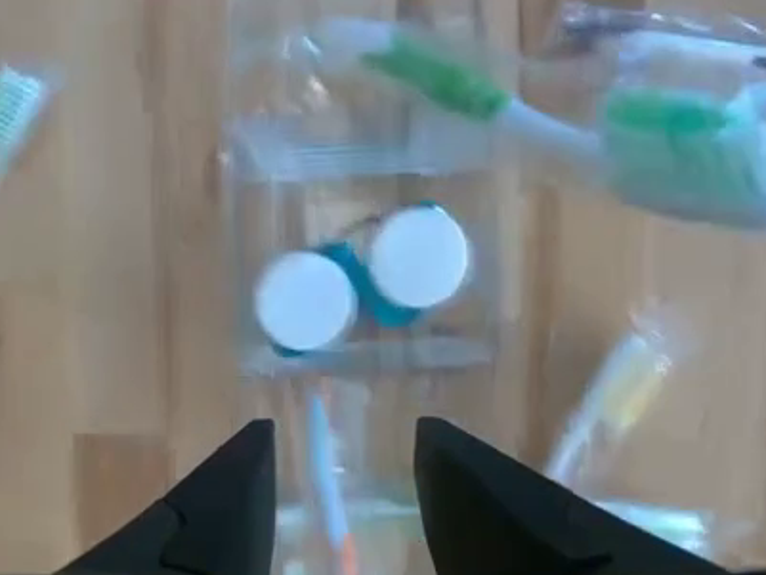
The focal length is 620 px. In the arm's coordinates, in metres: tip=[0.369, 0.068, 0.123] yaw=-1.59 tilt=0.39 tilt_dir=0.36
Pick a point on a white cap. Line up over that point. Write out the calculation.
White cap: pixel (306, 302)
Going straight down, the gripper lands at: (375, 383)
Error right in the picture ≈ -0.012 m
Error up in the picture ≈ 0.026 m
Picture right, in the arm's axes = (cos(yaw), sin(yaw)) = (cos(-1.59), sin(-1.59)) = (-0.019, -1.000)
Picture up, in the arm's axes = (-sin(yaw), cos(yaw)) = (1.000, -0.019)
Move = error right * picture right + error up * picture up = -0.012 * (-0.019, -1.000) + 0.026 * (1.000, -0.019) = (0.026, 0.012) m
Goal = tip + move = (0.369, 0.068) + (0.026, 0.012) = (0.395, 0.080) m
Length of the move = sqrt(0.026^2 + 0.012^2) = 0.029 m
Lined up to begin with (within 0.02 m)? 0.029 >= 0.02, so no
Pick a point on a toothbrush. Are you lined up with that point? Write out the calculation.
Toothbrush: pixel (18, 98)
Going straight down, the gripper lands at: (375, 383)
Error right in the picture ≈ -0.134 m
Error up in the picture ≈ 0.109 m
Picture right, in the arm's axes = (cos(yaw), sin(yaw)) = (cos(-1.59), sin(-1.59)) = (-0.019, -1.000)
Picture up, in the arm's axes = (-sin(yaw), cos(yaw)) = (1.000, -0.019)
Move = error right * picture right + error up * picture up = -0.134 * (-0.019, -1.000) + 0.109 * (1.000, -0.019) = (0.112, 0.132) m
Goal = tip + move = (0.369, 0.068) + (0.112, 0.132) = (0.481, 0.200) m
Length of the move = sqrt(0.112^2 + 0.132^2) = 0.173 m
Lined up (within 0.02 m)? 0.173 >= 0.02, so no
